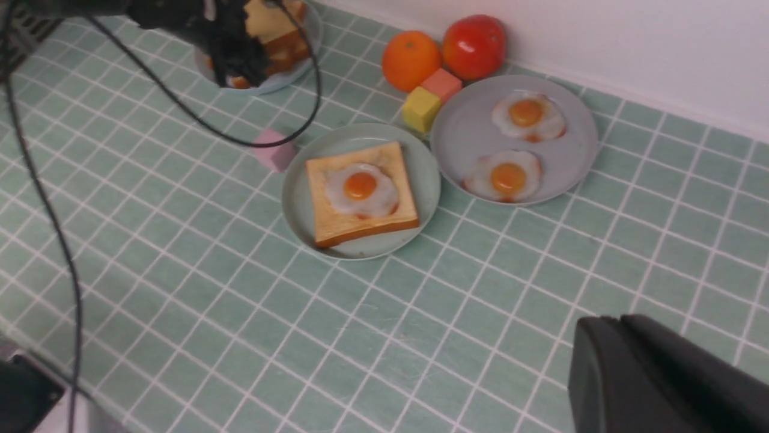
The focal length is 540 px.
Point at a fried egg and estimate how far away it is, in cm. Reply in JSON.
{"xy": [503, 178], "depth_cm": 62.2}
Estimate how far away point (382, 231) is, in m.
0.613
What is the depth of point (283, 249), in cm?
62.9
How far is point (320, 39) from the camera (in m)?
0.774
